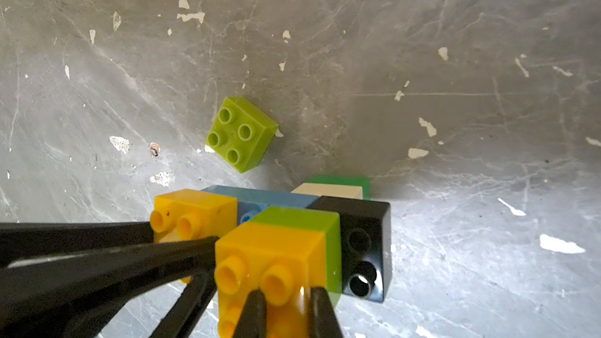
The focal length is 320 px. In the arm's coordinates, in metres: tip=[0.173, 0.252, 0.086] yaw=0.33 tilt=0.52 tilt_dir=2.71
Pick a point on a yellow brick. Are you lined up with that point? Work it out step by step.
Yellow brick: pixel (267, 257)
Spot straight below the gripper: (285, 304)
Gap right in the image ≈ -0.001 m
Gap up in the image ≈ 0.018 m
Image right, in the arm's axes = (cos(yaw), sin(yaw)) = (cos(0.33), sin(0.33)) = (0.946, 0.324)
Image up, in the arm's axes = (-sin(yaw), cos(yaw)) = (-0.324, 0.946)
Move = gap right × image right + gap up × image up = -0.001 × (0.946, 0.324) + 0.018 × (-0.324, 0.946) = (-0.007, 0.017) m
Goal = tip + move = (0.173, 0.252) + (-0.007, 0.017) = (0.166, 0.269) m
Length of the move = √((-0.007)² + 0.017²) = 0.018 m
Lined up (within 0.02 m)? 0.018 < 0.02, so yes
